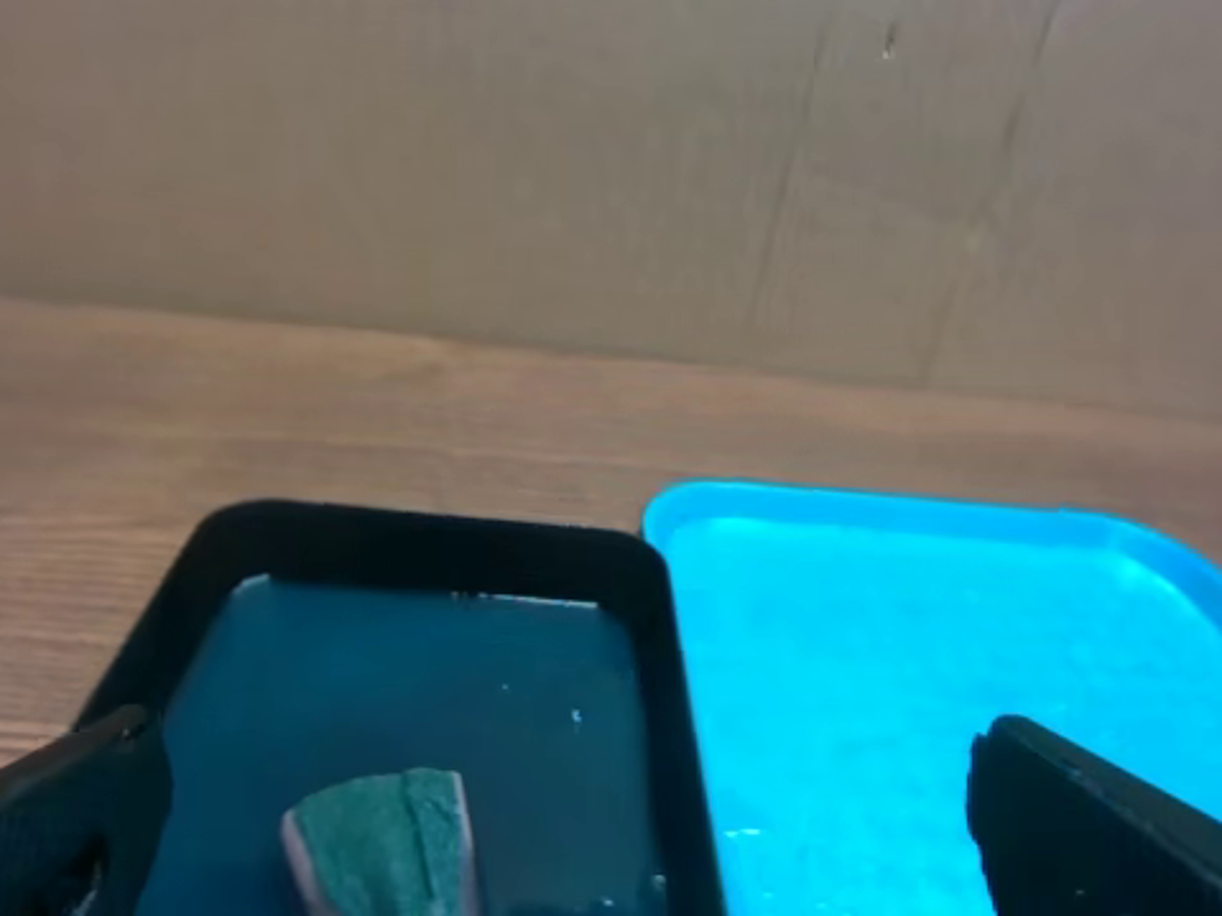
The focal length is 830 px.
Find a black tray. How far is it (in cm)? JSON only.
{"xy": [360, 644], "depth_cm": 32.6}
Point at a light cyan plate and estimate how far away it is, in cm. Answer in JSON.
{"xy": [894, 618], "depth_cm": 38.3}
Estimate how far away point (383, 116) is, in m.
0.538
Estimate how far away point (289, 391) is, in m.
0.508
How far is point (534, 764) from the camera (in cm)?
28.7
